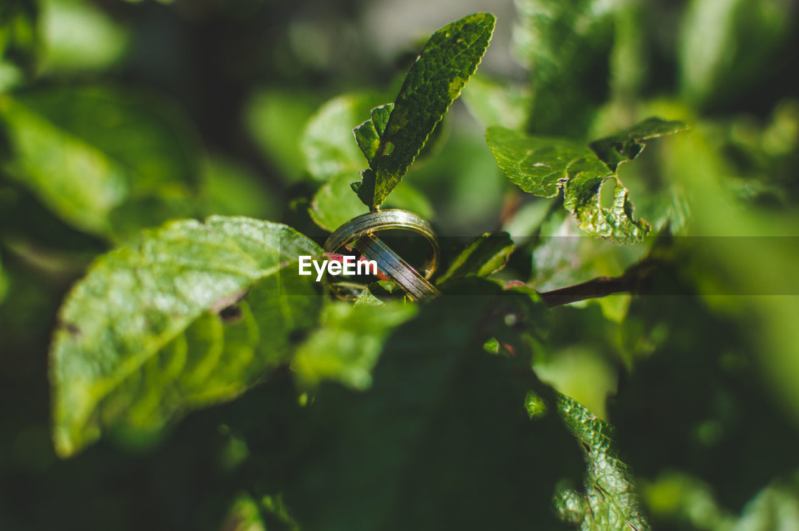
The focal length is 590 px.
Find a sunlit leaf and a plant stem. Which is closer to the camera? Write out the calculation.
Sunlit leaf: pixel (177, 324), depth ≈ 10.9 cm
Plant stem: pixel (599, 287), depth ≈ 13.4 cm
Compare the depths: 10.9 < 13.4
Closer to the camera: sunlit leaf
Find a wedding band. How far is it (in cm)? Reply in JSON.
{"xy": [384, 224], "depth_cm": 11.4}
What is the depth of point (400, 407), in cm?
10.0
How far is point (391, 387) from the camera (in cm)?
10.1
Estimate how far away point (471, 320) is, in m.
0.107
